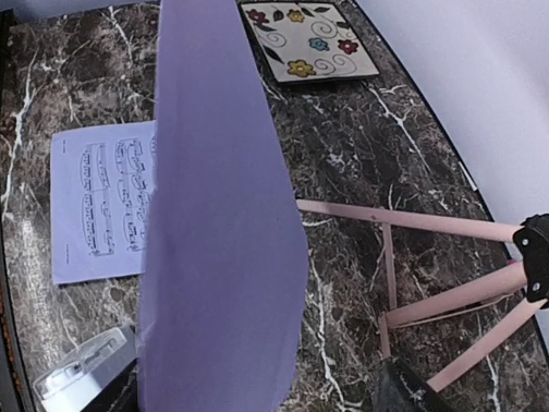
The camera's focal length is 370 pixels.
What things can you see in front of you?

I can see a sheet of printed music, a square tile with a flower design, a clear plastic item, a long smooth purple object and some pink bars on a dark marbled surface.

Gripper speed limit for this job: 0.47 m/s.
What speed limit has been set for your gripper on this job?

The gripper speed limit is 0.47 m/s.

Checking: how far is the floral coaster seen at (307,40) from my camera right now? (Unit: inches)

24.4 in.

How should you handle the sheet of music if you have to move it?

Gently, by an edge, without creasing it.

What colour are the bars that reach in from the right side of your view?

They are pink.

